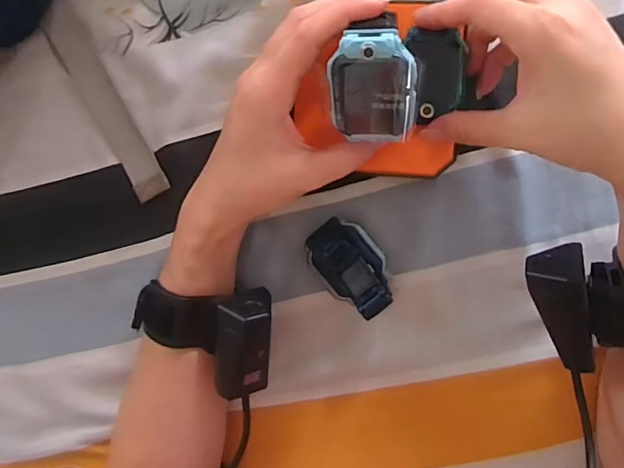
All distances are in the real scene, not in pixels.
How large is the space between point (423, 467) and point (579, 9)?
0.288 metres

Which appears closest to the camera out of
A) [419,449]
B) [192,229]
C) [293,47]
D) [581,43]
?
[581,43]

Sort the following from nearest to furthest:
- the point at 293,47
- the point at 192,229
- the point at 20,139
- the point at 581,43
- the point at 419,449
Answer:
the point at 581,43
the point at 293,47
the point at 192,229
the point at 419,449
the point at 20,139

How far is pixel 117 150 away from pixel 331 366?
214 mm

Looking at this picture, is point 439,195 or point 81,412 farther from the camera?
point 81,412

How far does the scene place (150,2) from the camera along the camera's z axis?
1.104 feet

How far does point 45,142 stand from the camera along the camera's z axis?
0.363 m

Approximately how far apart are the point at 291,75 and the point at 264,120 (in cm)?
2.6

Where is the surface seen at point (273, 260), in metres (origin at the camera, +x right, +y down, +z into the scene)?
(-0.026, 0.018, 0.336)

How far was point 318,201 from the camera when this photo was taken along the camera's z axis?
0.328 metres

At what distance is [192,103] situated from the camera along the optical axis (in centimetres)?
32.6

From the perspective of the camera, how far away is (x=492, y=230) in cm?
30.5

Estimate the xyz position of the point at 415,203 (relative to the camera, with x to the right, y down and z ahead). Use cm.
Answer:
(6.9, -2.0, 31.4)

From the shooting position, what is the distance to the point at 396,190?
1.034ft

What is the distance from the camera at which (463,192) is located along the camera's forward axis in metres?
0.308

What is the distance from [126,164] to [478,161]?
242mm

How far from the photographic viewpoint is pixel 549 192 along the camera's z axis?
0.296 metres

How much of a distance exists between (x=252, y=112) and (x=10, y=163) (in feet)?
0.731

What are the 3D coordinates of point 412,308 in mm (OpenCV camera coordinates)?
(68, 50, 320)

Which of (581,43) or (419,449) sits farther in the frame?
(419,449)

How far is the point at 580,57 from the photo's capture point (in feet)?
0.659

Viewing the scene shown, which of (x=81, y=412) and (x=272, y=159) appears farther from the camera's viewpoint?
(x=81, y=412)

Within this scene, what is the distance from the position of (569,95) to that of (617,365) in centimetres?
16.9
